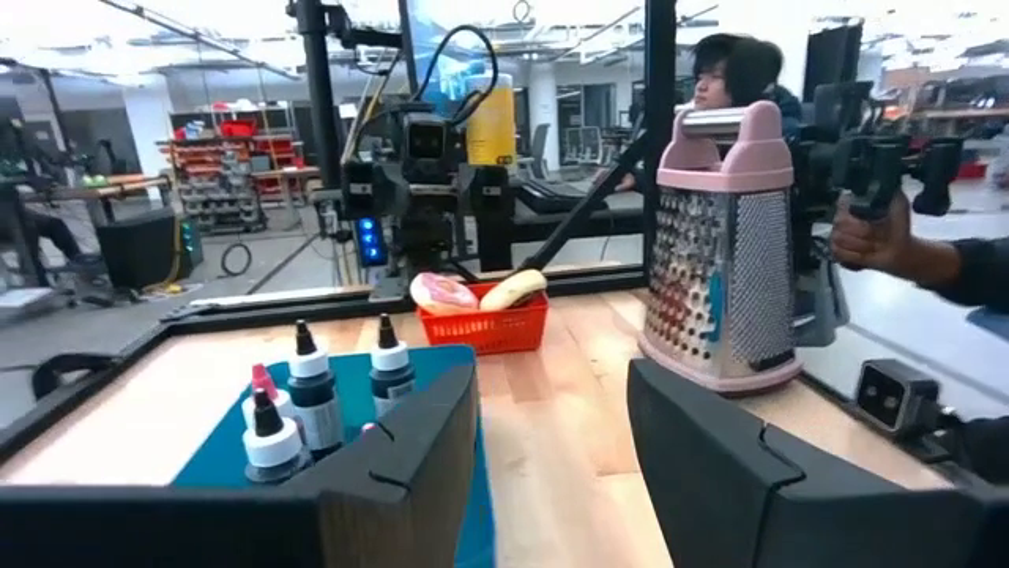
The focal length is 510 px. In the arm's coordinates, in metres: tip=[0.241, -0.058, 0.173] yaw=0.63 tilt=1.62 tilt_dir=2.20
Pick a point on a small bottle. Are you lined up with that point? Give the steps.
Small bottle: pixel (390, 354)
Where the gripper would land if it went straight down: below the image
Error right in the image: about -0.106 m
Error up in the image: about 0.249 m
Image right, in the arm's axes = (cos(yaw), sin(yaw)) = (cos(0.63), sin(0.63)) = (0.808, 0.589)
Image up, in the arm's axes = (-sin(yaw), cos(yaw)) = (-0.589, 0.808)
Move = error right * image right + error up * image up = -0.106 * (0.808, 0.589) + 0.249 * (-0.589, 0.808) = (-0.232, 0.139) m
Goal = tip + move = (0.241, -0.058) + (-0.232, 0.139) = (0.009, 0.081) m
Length of the move = sqrt((-0.232)^2 + 0.139^2) = 0.270 m
Lined up (within 0.02 m)? 0.270 >= 0.02, so no
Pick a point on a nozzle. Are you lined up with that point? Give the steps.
Nozzle: pixel (303, 336)
Where the gripper would land if it went straight down: below the image
Error right in the image: about -0.170 m
Error up in the image: about 0.253 m
Image right, in the arm's axes = (cos(yaw), sin(yaw)) = (cos(0.63), sin(0.63)) = (0.808, 0.589)
Image up, in the arm's axes = (-sin(yaw), cos(yaw)) = (-0.589, 0.808)
Move = error right * image right + error up * image up = -0.170 * (0.808, 0.589) + 0.253 * (-0.589, 0.808) = (-0.286, 0.104) m
Goal = tip + move = (0.241, -0.058) + (-0.286, 0.104) = (-0.045, 0.046) m
Length of the move = sqrt((-0.286)^2 + 0.104^2) = 0.304 m
Lined up (within 0.02 m)? 0.304 >= 0.02, so no
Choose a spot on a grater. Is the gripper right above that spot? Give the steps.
Grater: pixel (716, 336)
Where the gripper would land if it went straight down: below the image
Error right in the image: about 0.167 m
Error up in the image: about 0.326 m
Image right, in the arm's axes = (cos(yaw), sin(yaw)) = (cos(0.63), sin(0.63)) = (0.808, 0.589)
Image up, in the arm's axes = (-sin(yaw), cos(yaw)) = (-0.589, 0.808)
Move = error right * image right + error up * image up = 0.167 * (0.808, 0.589) + 0.326 * (-0.589, 0.808) = (-0.057, 0.362) m
Goal = tip + move = (0.241, -0.058) + (-0.057, 0.362) = (0.184, 0.304) m
Length of the move = sqrt((-0.057)^2 + 0.362^2) = 0.366 m
Lined up (within 0.02 m)? 0.366 >= 0.02, so no
